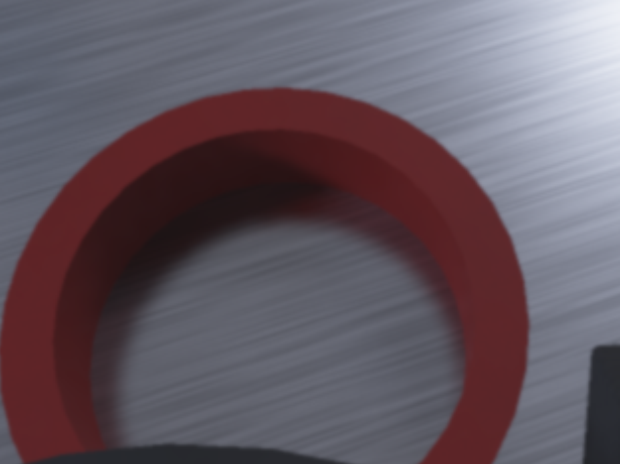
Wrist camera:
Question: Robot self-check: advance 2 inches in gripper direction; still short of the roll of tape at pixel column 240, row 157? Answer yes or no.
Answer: yes

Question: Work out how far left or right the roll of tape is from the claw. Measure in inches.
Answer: left: 0.4

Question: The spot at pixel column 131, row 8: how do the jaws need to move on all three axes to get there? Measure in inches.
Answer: left: 1.6; up: 1.1; forward: 5.5

